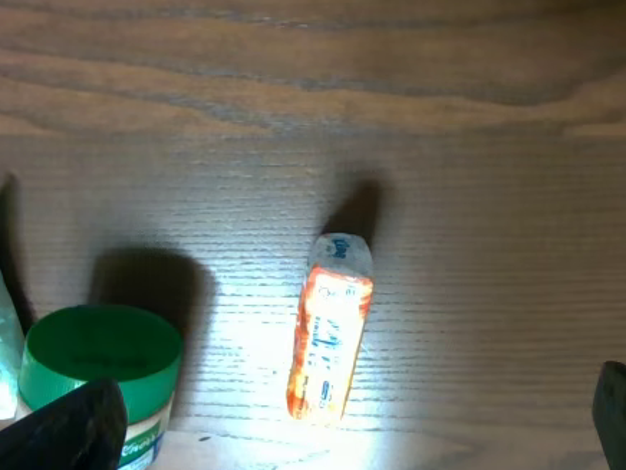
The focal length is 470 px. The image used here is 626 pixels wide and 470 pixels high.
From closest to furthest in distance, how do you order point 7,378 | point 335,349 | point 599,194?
point 335,349 → point 599,194 → point 7,378

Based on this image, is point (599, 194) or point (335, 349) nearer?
point (335, 349)

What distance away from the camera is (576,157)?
0.704ft

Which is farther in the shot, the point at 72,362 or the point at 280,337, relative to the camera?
the point at 280,337

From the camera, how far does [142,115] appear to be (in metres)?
0.227

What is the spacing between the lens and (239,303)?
0.820 feet

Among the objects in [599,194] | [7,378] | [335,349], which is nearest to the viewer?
[335,349]

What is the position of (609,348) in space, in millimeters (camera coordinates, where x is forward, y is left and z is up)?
(240, -161, -62)

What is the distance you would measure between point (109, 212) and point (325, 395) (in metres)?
0.141

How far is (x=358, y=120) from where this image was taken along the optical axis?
0.219 m

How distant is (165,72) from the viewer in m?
0.221

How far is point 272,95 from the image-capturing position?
219 millimetres

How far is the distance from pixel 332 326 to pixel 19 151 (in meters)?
0.176

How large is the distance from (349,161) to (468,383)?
5.47 inches

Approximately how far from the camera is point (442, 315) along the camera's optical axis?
0.795 ft

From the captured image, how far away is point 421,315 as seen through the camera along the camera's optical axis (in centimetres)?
24.3

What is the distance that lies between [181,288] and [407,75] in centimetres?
15.6

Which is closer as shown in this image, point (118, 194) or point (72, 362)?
point (72, 362)

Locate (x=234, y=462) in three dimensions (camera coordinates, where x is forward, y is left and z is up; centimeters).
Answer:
(27.9, 4.6, -13.5)

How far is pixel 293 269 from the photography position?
0.242 meters

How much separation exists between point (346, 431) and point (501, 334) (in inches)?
4.12

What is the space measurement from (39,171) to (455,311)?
8.73 inches

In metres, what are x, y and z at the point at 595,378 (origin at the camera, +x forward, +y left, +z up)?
(0.245, -0.157, -0.080)
